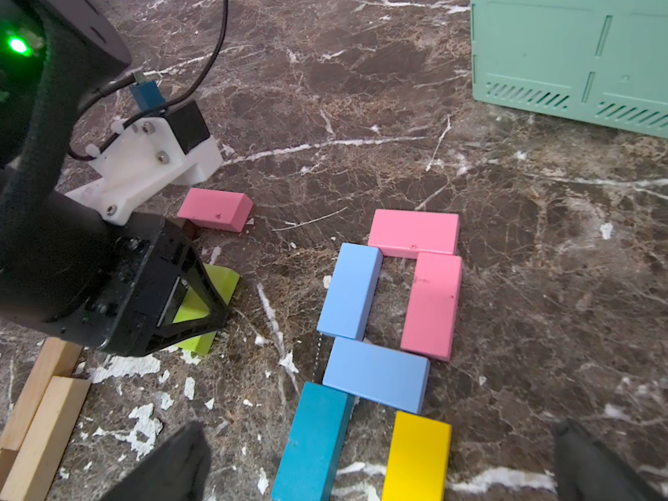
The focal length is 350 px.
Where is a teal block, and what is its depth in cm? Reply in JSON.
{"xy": [313, 448], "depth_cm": 20.2}
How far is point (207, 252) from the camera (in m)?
0.30
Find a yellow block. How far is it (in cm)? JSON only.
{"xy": [412, 482], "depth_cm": 18.2}
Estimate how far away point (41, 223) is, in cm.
15.2
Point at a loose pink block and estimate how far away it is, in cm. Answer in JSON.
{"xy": [216, 207], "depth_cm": 30.2}
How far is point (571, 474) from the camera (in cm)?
8.6
